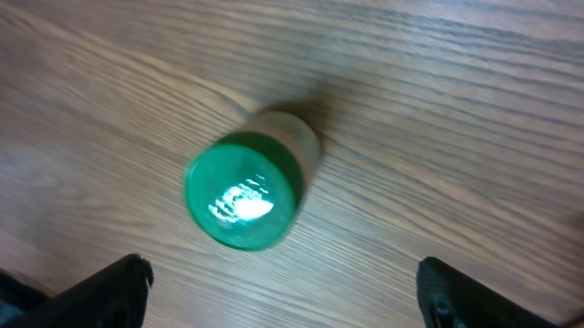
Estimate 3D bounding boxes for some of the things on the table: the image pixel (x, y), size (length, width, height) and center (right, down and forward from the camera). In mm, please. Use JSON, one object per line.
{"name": "green-capped bottle", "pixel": [245, 190], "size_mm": [60, 59, 90], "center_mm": [-18, 2, 192]}

